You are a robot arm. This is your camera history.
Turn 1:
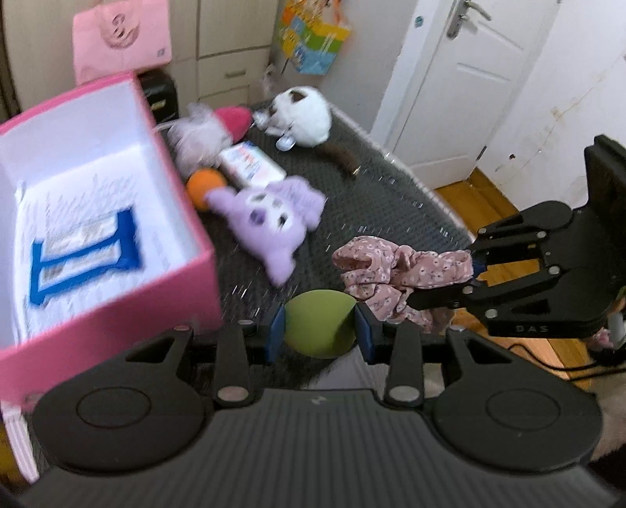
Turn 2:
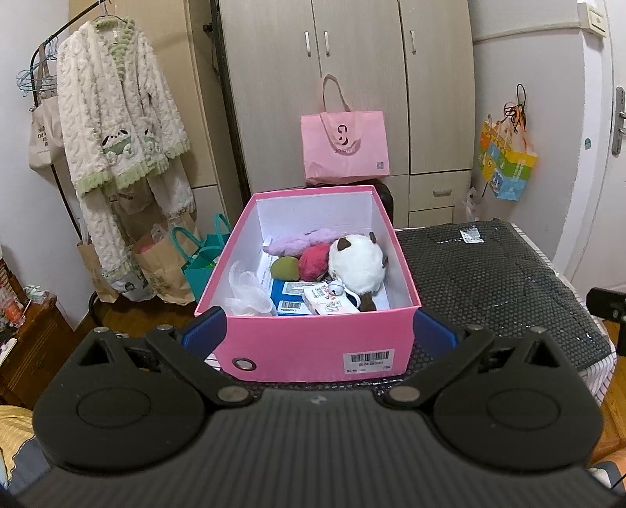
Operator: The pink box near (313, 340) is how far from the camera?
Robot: Depth: 9.8 inches.
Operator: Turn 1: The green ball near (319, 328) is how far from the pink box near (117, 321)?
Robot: Around 4.2 inches, point to point.
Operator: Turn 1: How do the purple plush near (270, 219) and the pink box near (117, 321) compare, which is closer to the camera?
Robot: The pink box, I think.
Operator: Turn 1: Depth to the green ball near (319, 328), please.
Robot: The camera is 5.9 inches from the green ball near (319, 328).
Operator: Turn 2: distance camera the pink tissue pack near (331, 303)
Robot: 13.6 inches or so.
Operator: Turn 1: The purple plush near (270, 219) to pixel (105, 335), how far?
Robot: Just about 6.6 inches.
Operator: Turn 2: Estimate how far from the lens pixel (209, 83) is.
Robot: 44.9 inches from the camera.
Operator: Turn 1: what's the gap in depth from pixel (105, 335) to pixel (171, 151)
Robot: Pixel (171, 151) is 8.4 inches farther back.
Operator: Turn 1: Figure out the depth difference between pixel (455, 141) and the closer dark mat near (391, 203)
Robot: Pixel (455, 141) is 32.0 inches farther back.
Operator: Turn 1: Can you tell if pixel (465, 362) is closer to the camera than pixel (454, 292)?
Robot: yep
